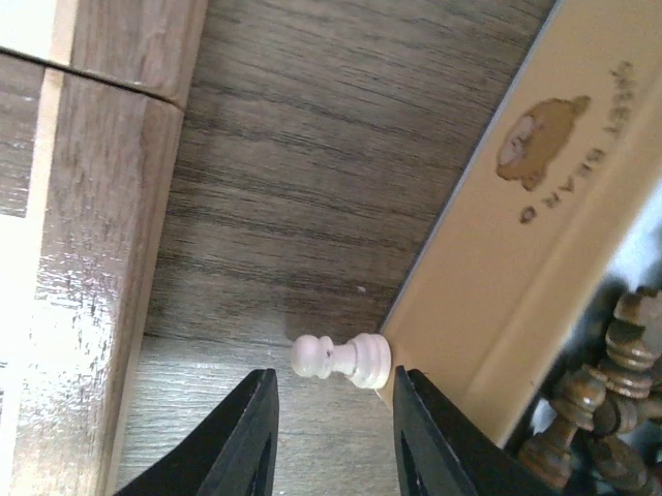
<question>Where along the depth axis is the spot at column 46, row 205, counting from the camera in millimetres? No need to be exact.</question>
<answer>76</answer>
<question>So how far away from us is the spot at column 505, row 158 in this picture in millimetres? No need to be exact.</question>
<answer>112</answer>
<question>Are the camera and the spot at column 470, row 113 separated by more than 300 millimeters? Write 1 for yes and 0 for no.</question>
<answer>0</answer>
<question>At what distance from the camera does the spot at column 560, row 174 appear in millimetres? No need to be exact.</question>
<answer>93</answer>
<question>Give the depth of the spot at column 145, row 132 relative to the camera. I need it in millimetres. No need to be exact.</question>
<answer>78</answer>
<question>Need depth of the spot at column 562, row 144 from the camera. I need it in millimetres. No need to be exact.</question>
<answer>97</answer>
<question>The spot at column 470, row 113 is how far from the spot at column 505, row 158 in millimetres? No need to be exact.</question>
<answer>19</answer>
